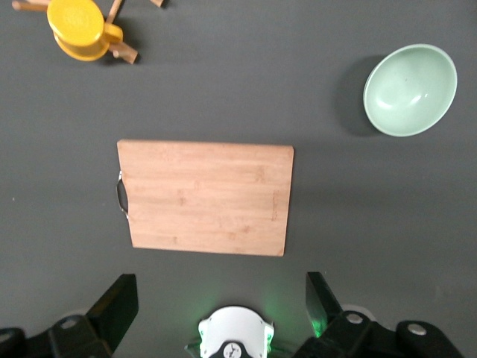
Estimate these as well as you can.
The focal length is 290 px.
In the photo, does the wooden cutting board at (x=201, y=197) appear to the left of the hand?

Yep

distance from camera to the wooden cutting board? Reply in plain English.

It's roughly 57.4 cm from the lens.

